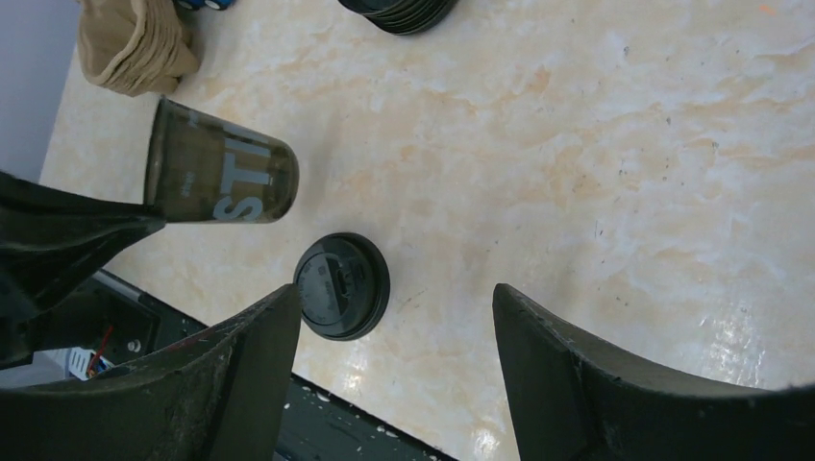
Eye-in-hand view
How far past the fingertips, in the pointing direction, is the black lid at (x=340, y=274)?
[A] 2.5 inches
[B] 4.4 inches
B
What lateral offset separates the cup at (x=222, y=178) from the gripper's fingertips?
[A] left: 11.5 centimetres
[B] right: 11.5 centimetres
A
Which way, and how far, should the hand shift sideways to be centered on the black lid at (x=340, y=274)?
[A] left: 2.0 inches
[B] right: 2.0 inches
A
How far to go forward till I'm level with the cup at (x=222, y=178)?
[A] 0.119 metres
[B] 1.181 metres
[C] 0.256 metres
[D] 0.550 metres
A
